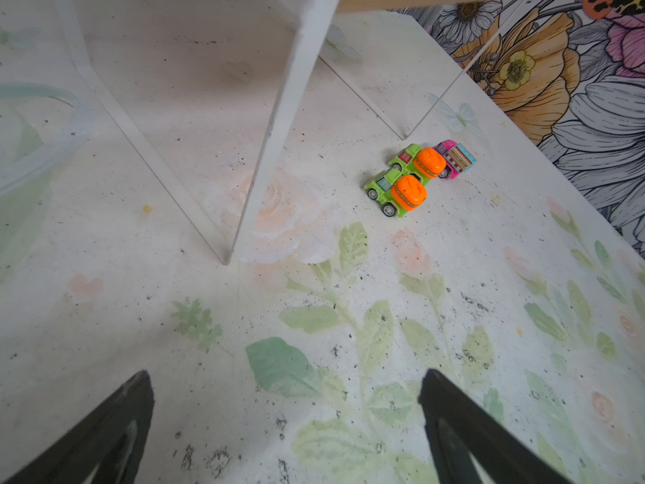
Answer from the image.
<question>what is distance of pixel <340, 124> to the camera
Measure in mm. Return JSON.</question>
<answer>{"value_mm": 323}</answer>
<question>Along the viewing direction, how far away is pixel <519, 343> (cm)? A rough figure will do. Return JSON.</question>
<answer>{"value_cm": 28}</answer>
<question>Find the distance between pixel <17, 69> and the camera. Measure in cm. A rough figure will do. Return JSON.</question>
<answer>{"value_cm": 18}</answer>
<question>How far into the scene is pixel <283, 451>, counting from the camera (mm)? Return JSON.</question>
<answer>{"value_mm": 155}</answer>
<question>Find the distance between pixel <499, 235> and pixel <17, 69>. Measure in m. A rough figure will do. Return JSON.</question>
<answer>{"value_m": 0.49}</answer>
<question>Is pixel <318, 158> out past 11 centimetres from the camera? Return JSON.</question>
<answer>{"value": true}</answer>
